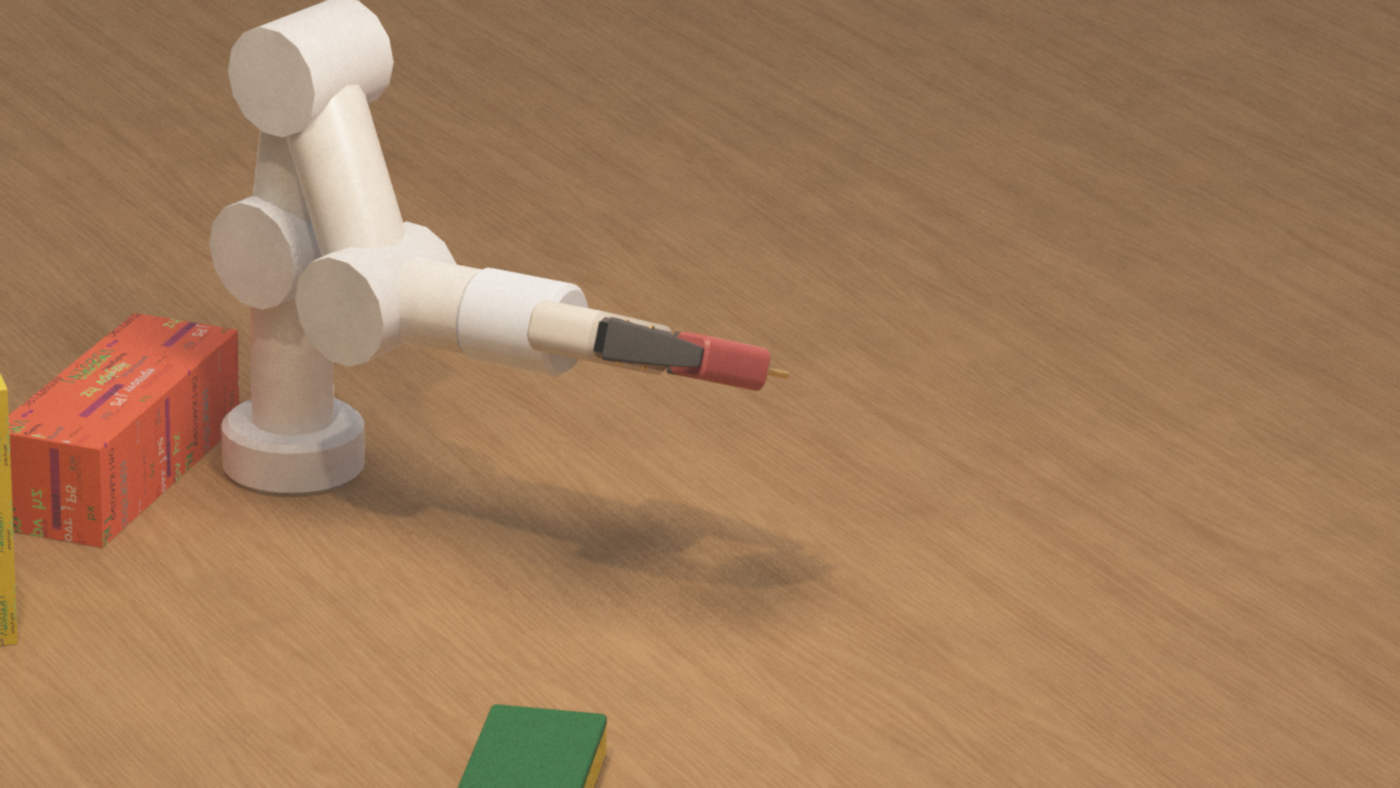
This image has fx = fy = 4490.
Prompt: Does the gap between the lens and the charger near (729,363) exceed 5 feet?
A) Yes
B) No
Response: A

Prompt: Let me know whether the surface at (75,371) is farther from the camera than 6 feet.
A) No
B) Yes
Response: B

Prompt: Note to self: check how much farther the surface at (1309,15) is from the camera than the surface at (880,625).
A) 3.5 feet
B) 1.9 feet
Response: A

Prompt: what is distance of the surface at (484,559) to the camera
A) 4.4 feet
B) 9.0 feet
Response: B

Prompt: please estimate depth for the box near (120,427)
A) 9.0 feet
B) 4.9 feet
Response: A

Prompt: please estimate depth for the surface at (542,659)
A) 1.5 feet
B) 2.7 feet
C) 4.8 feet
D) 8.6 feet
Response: D

